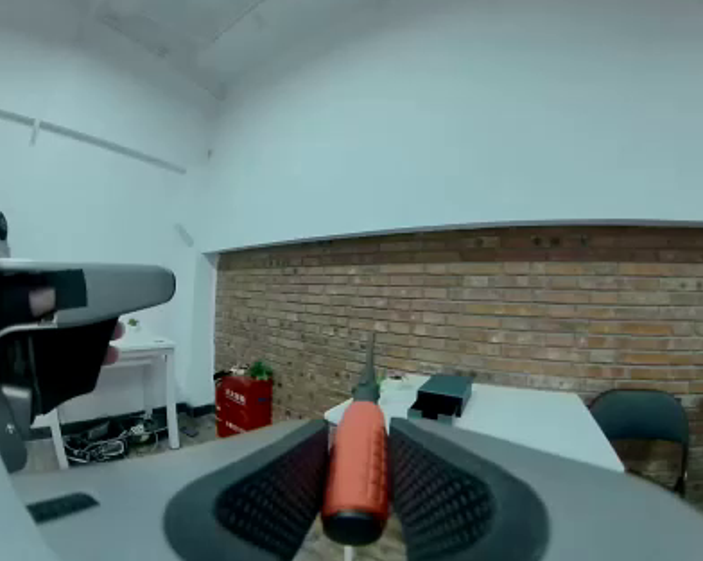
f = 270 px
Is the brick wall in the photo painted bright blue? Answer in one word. No
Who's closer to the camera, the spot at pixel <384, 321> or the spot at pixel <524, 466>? The spot at pixel <524, 466> is the nearer one.
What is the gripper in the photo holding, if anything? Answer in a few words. A red-handled screwdriver
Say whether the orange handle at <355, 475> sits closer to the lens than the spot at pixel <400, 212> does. yes
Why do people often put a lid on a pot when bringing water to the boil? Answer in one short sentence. A lid keeps the heat in, so the water boils faster.
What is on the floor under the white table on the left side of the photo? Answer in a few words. A tangle of cables
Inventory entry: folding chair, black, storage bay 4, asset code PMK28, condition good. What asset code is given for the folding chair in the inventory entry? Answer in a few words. PMK28
